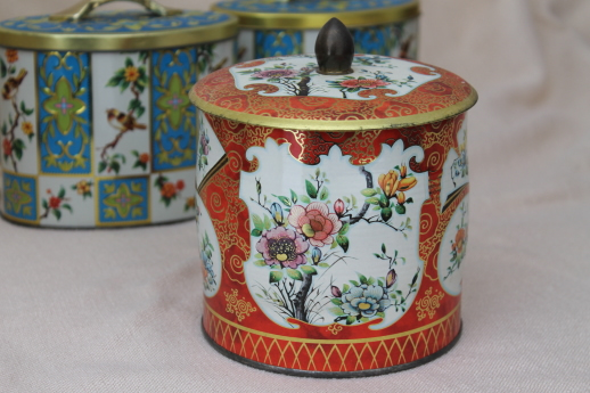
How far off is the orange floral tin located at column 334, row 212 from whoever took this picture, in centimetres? 61.6 centimetres
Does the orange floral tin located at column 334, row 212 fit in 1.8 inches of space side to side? nope
